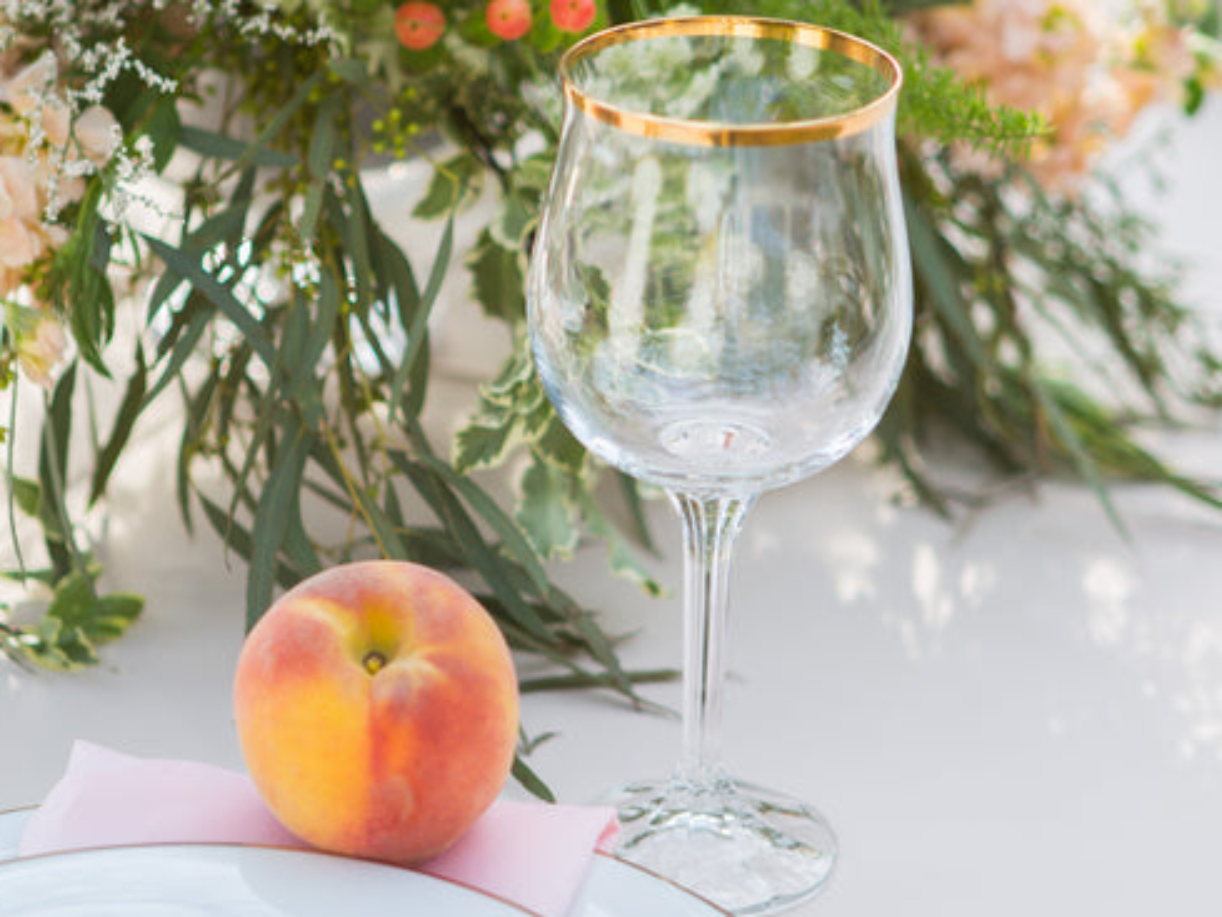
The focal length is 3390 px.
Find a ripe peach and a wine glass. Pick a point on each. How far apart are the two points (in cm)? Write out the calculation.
Ripe peach: pixel (378, 710), depth ~ 77.1 cm
Wine glass: pixel (723, 346), depth ~ 80.1 cm
Gap across the image ~ 11.7 cm
Depth gap = 80.1 - 77.1 = 3.0 cm
Distance = sqrt(gap across the image**2 + depth gap**2) = sqrt(11.7**2 + 3.0**2) = 12.1 cm
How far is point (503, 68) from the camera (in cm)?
98.1
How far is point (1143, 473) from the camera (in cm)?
107.8
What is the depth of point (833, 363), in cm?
79.9
